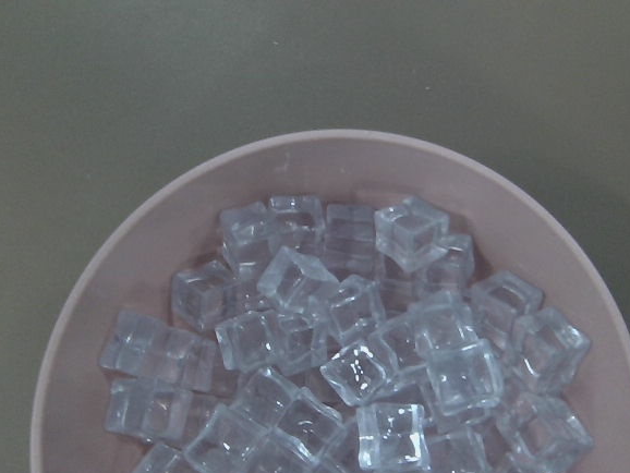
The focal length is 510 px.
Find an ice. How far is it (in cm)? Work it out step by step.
Pixel: (411, 228)
Endpoints: (412, 196), (412, 271)
Size in the image = 271 − 196 = 75 px
Actual size ≈ 3.1 cm
Depth = focal length × actual size ÷ size in the image = 510 × 3.1 ÷ 75 = 21.1 cm
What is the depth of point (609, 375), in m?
0.18
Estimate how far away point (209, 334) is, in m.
0.21
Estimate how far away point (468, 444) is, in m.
0.20
